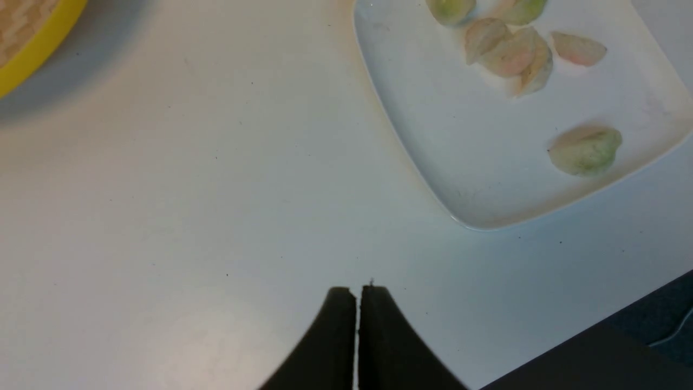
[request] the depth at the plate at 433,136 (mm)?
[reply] 405 mm.
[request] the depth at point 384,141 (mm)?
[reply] 405 mm.
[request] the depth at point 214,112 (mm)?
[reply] 404 mm.
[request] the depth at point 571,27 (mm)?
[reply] 433 mm.
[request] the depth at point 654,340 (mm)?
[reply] 1349 mm.
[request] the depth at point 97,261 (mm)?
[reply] 374 mm.
